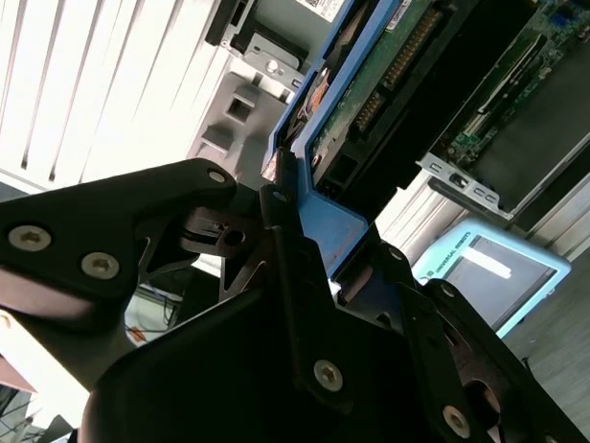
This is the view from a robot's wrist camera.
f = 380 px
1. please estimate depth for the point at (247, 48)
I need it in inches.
12.0 inches
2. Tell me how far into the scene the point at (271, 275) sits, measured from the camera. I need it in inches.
3.4 inches
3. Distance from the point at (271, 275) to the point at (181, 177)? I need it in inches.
1.5 inches
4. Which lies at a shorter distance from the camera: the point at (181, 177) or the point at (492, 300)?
The point at (181, 177)
